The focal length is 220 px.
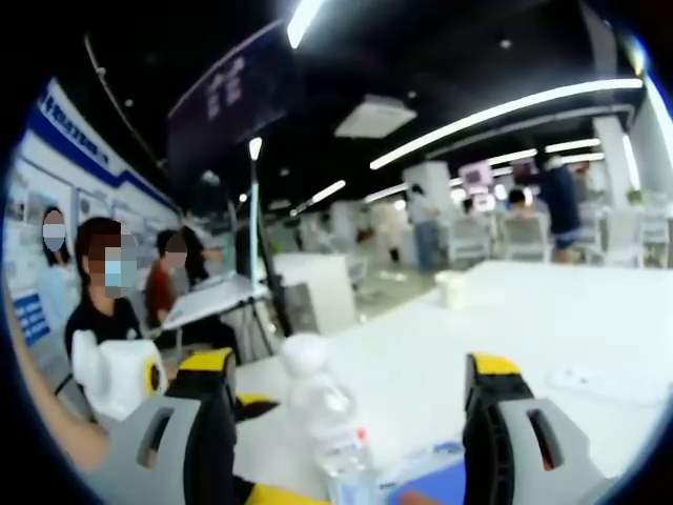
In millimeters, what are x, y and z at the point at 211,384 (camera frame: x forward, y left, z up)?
(70, 57, -54)

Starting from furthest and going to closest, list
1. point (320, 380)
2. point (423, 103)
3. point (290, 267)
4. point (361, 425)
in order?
1. point (423, 103)
2. point (290, 267)
3. point (361, 425)
4. point (320, 380)

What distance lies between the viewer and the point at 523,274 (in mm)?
581

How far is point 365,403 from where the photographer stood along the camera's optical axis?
0.894 ft

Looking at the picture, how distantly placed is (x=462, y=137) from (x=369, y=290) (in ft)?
13.420

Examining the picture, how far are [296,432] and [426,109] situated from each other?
390.9cm

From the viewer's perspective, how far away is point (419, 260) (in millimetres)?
3492

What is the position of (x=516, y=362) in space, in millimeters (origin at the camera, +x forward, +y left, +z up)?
(247, -268, -167)

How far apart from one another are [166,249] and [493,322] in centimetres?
183.4

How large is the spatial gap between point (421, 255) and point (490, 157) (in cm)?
334.8

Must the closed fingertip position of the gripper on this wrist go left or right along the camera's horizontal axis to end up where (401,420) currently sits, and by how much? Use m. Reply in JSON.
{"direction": "right", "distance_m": 0.058}

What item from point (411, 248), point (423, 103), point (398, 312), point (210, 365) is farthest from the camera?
point (411, 248)

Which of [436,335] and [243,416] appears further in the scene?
[436,335]

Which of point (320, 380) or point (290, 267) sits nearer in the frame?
point (320, 380)

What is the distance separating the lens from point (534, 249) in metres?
1.488

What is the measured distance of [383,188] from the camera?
16.928ft

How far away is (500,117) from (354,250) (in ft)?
14.637

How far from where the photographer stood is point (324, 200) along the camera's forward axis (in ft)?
16.211

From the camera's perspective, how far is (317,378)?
13.7 cm

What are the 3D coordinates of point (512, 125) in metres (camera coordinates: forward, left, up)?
(3.176, -3.558, 2.818)

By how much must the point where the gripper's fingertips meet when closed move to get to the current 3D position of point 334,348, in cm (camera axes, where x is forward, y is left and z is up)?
(32.6, 3.8, -14.4)

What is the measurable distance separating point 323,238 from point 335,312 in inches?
124.71

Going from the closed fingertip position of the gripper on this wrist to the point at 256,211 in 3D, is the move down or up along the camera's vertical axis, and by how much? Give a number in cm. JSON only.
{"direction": "up", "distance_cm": 15.4}

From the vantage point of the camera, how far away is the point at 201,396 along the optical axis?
6.1 centimetres

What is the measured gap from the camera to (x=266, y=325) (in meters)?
1.582

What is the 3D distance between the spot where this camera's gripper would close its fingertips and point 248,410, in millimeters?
157

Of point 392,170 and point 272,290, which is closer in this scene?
point 272,290
